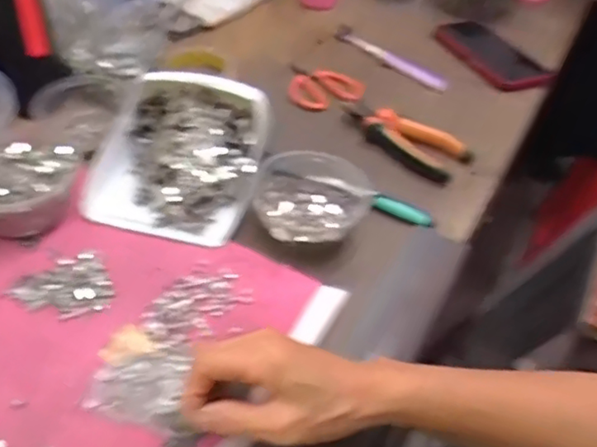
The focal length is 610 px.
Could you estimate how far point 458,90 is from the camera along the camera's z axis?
2.596 feet

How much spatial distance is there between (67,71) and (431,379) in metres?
0.525

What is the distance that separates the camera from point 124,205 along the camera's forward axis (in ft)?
1.889

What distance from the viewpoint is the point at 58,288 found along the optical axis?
0.503m

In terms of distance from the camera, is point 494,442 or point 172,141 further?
point 172,141

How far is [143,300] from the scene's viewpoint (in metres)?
0.506

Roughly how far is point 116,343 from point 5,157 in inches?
8.72

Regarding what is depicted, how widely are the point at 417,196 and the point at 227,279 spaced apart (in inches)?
9.14

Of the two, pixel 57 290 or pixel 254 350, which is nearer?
pixel 254 350

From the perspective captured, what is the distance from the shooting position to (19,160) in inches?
21.89

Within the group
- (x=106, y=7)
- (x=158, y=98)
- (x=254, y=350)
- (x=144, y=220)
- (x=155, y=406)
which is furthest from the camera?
(x=106, y=7)

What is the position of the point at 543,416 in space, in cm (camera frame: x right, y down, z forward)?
(15.2, 12.0, 41.9)

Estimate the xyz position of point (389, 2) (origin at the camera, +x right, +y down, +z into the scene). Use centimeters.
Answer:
(14.3, -35.3, 97.3)

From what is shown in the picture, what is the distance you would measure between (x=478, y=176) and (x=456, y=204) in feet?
0.214

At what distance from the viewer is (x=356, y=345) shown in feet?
1.718

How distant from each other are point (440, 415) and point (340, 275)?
0.158 metres

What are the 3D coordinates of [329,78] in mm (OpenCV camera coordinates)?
(39, -188, 791)

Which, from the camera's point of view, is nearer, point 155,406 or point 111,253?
point 155,406

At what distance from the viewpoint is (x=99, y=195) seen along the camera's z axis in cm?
58.0

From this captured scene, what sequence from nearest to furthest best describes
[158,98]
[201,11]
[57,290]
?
[57,290], [158,98], [201,11]

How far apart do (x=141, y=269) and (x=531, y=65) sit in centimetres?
73.1

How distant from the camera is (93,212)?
1.863 feet

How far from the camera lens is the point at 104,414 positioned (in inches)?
17.18
